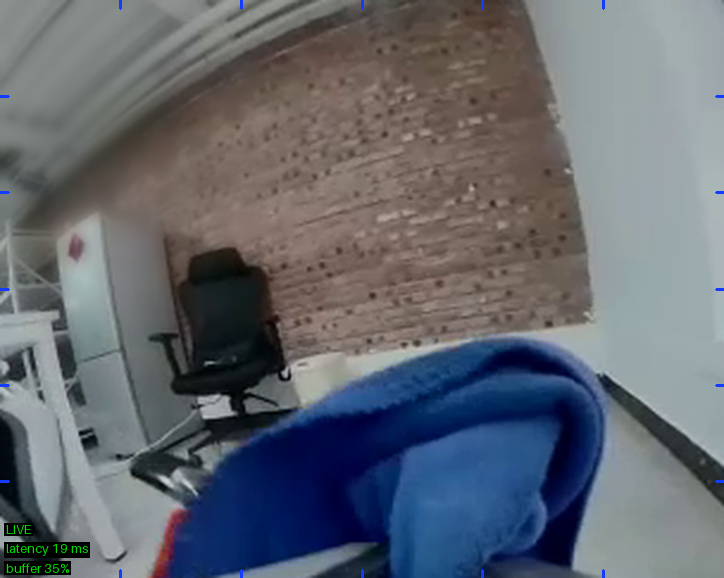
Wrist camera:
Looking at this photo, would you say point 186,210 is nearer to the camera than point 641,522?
Nope.
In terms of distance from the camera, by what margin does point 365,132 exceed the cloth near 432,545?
78.7 inches.
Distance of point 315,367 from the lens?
67.0 inches.
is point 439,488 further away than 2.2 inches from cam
Yep.
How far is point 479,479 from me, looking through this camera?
3.3 inches.
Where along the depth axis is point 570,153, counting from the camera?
64.5 inches.
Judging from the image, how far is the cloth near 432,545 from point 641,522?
33.3 inches.
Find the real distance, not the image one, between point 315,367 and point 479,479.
65.8 inches.
